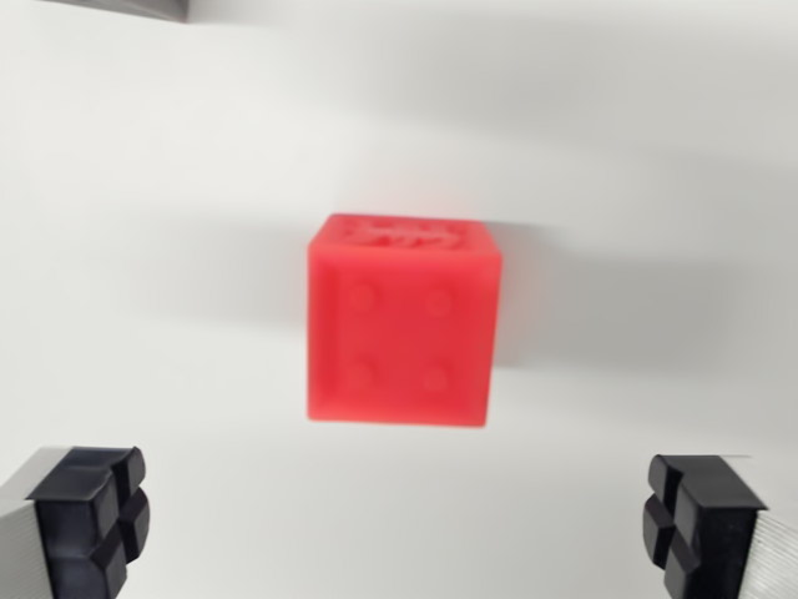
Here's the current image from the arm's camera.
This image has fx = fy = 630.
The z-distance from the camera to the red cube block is 177 mm.
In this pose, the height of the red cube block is 51 mm.
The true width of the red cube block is 53 mm.
